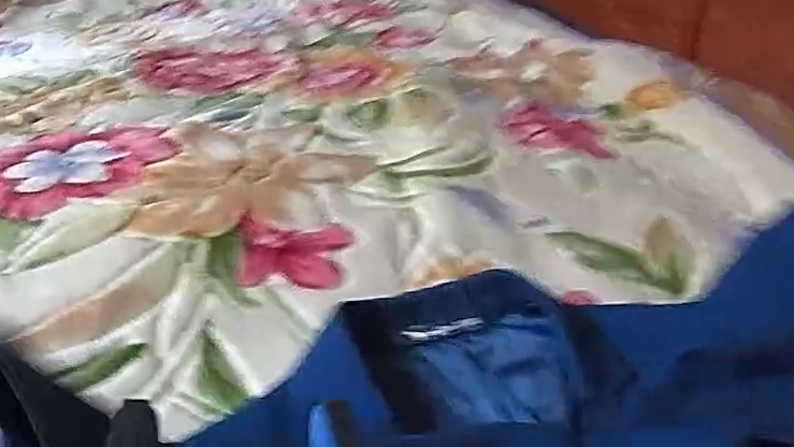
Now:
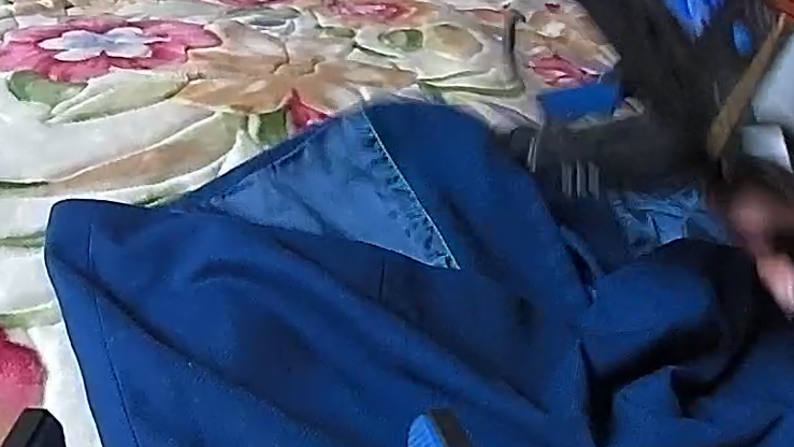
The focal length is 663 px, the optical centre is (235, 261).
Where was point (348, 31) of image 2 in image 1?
[314, 113]
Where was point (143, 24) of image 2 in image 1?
[107, 134]
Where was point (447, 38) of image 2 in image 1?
[415, 107]
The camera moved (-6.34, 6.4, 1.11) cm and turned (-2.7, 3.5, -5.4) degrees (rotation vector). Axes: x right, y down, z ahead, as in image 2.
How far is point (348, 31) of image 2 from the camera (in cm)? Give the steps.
In image 1: (314, 113)
Lens distortion: too large to triangulate
Depth by eye ≈ 68.4 cm
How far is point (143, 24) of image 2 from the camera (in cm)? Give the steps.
In image 1: (107, 134)
Lens distortion: too large to triangulate
Depth by eye ≈ 62.1 cm
